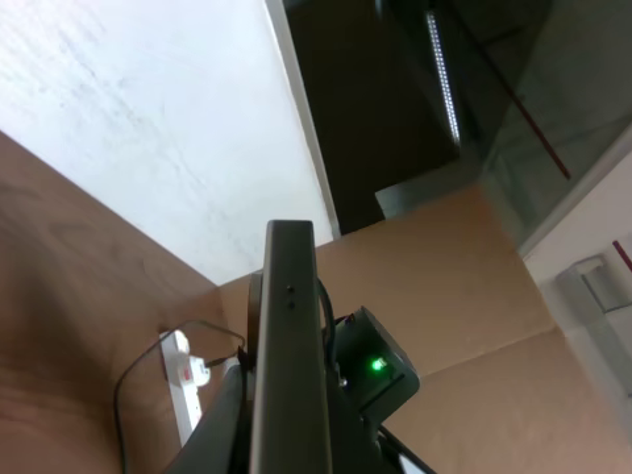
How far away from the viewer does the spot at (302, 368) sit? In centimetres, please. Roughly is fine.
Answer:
around 8 cm
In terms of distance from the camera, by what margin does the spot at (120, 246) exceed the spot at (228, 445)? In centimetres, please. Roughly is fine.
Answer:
around 64 cm
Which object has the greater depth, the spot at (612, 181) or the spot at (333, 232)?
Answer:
the spot at (612, 181)
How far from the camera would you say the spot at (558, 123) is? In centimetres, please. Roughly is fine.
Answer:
around 162 cm
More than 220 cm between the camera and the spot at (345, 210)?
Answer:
no
